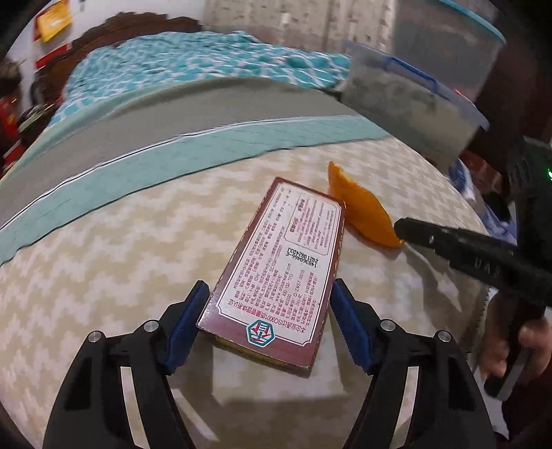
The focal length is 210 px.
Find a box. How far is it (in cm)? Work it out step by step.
Position in the image: (279, 269)
Edge pixels: (233, 254), (330, 290)
Size in the image = √((330 - 233)² + (290 - 254)²) = 103 px
Physical size ≈ 5.6 cm
Distance = focal length · physical size / size in the image = 210 · 5.6 / 103 = 11.4 cm
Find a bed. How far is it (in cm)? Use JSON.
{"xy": [121, 242], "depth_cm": 13.4}
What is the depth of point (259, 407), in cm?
8.7
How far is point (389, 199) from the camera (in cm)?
20.9
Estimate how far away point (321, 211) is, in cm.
14.0
